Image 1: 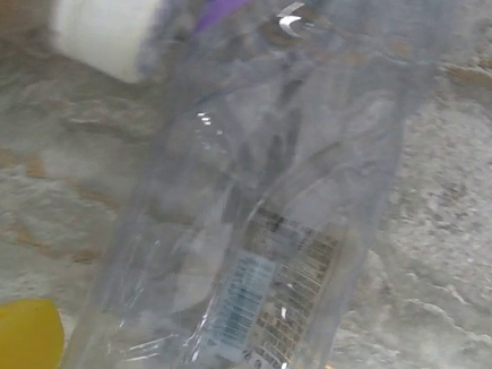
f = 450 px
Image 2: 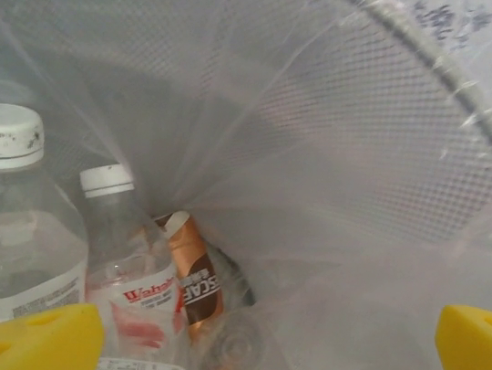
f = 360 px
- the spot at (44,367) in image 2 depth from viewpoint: 0.073 m
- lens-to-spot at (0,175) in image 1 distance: 0.126 m
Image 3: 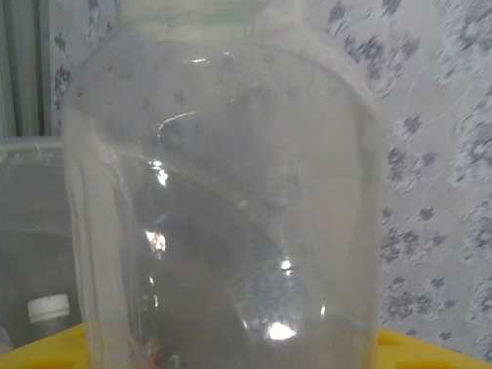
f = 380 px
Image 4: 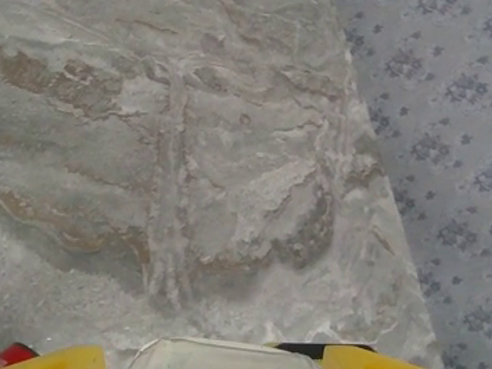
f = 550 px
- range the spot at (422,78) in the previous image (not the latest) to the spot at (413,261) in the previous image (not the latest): 0.179 m
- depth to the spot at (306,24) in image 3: 0.260 m
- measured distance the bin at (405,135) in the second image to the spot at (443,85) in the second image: 0.026 m
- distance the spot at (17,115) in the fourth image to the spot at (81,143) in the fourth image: 0.049 m
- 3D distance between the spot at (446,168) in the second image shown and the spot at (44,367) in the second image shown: 0.154 m
